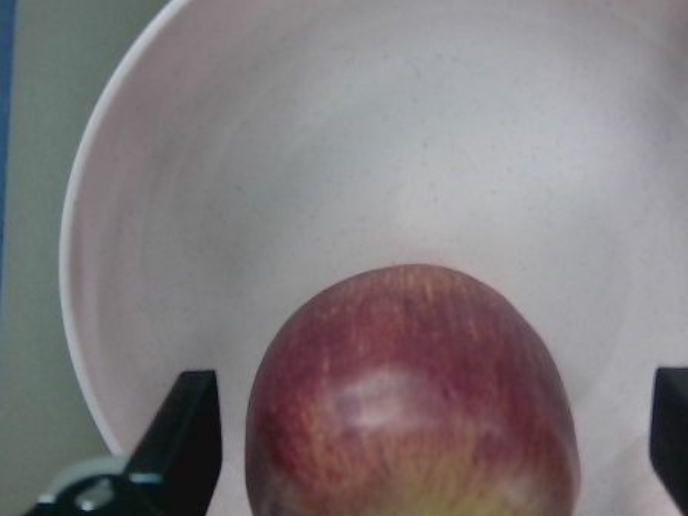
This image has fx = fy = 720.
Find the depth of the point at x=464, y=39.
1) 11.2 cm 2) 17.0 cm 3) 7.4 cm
2)
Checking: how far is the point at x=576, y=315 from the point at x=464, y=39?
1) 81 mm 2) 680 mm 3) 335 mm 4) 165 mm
1)
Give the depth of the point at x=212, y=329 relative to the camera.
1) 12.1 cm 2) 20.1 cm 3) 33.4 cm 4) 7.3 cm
2)
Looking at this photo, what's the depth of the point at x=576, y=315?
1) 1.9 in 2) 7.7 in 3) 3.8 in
2)
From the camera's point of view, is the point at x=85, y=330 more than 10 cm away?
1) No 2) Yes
2)
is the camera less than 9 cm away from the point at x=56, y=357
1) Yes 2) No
2)
